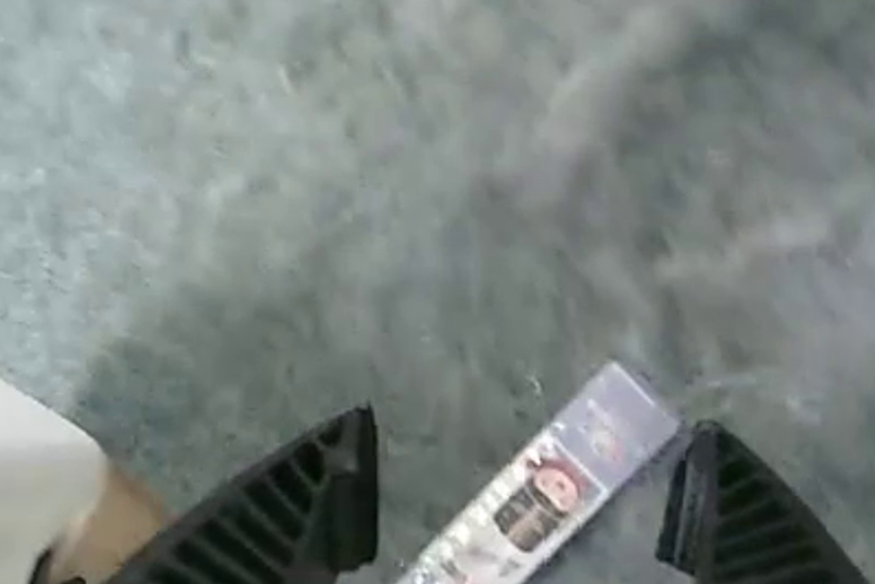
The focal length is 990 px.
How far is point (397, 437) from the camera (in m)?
0.203
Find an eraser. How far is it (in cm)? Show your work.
Location: (607, 433)
Opposite edges: (500, 472), (567, 539)
Size in pixels = sqrt((567 - 500)**2 + (539 - 472)**2) = 95 px
Physical size ~ 1.7 cm
Depth = focal length * physical size / size in pixels = 990 * 1.7 / 95 = 17.7 cm
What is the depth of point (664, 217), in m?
0.192
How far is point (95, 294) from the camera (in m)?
0.227
